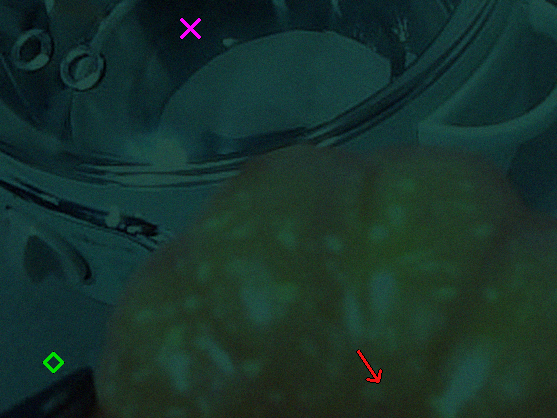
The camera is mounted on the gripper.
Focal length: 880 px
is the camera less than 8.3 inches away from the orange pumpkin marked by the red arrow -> Yes
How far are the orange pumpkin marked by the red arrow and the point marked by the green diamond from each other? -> 13.8 inches
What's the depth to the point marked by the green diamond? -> 16.9 inches
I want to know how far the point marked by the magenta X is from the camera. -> 19.1 inches
